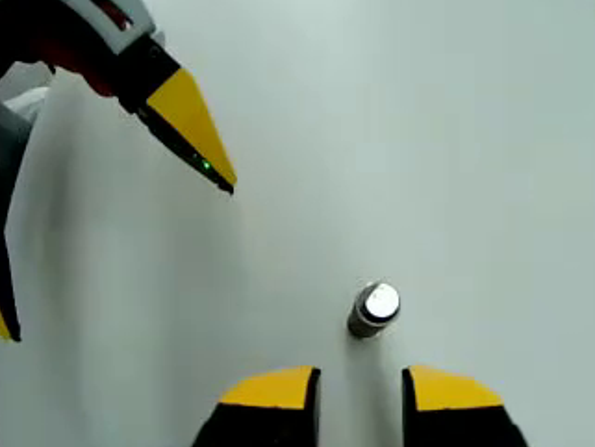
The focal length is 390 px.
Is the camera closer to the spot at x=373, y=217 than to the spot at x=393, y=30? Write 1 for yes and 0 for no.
1
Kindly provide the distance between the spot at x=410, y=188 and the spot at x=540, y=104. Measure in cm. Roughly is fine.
12 cm
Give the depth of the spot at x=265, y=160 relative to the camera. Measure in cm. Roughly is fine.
22 cm
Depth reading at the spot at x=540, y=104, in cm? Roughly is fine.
22 cm
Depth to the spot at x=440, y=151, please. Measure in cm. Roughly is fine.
21 cm
